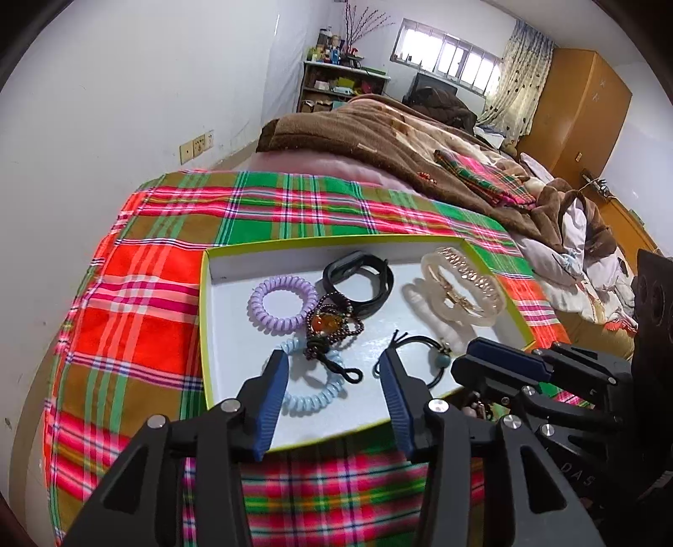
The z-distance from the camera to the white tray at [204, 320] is 5.9 in.
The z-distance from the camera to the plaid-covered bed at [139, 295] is 6.7 in.
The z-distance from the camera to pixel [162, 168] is 30.5 in.
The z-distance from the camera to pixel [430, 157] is 28.9 in.
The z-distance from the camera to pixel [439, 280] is 9.1 in.
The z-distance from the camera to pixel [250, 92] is 43.8 in.
